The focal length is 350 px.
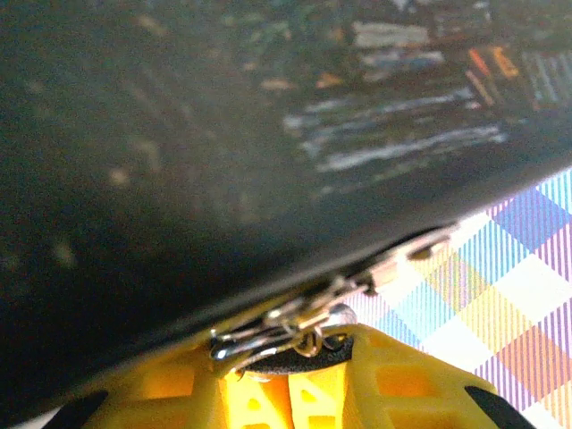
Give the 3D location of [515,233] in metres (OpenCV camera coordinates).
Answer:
(0.429, 0.033, 0.636)

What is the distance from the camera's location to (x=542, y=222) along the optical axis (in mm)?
616

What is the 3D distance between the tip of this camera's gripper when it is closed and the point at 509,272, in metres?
0.683

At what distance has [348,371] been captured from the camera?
0.068 m

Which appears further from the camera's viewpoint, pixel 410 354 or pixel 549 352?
pixel 549 352

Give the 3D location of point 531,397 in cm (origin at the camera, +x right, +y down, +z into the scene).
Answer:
(42.1, 30.6, 58.5)

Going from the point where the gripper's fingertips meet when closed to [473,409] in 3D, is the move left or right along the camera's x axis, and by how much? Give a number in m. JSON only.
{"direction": "right", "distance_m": 0.030}

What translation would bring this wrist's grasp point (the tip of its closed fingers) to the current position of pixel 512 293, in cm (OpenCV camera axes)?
(41.5, 10.5, 53.1)

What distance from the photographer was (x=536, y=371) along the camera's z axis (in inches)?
23.07

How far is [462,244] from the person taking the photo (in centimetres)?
68.4

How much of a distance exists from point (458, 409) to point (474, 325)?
27.69 inches

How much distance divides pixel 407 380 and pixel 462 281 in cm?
69.7

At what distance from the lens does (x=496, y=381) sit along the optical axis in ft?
2.020

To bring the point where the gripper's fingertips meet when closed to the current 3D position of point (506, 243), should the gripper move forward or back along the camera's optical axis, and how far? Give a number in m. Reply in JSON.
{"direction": "forward", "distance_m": 0.550}

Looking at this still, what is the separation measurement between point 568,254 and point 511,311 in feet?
0.439

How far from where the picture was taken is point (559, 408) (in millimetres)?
544

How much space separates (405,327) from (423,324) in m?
0.037

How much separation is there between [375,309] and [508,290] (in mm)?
253

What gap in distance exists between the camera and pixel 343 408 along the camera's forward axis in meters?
0.057

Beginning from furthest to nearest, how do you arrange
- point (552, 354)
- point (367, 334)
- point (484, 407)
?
1. point (552, 354)
2. point (367, 334)
3. point (484, 407)

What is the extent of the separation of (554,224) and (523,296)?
0.446 ft

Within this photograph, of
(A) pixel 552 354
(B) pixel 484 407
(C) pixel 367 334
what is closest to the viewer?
(B) pixel 484 407

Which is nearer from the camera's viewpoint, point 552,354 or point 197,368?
point 197,368

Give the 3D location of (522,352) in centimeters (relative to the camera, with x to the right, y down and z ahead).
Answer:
(41.8, 23.7, 60.1)

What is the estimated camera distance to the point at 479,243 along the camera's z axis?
668 millimetres

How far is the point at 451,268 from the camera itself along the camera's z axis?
27.10 inches
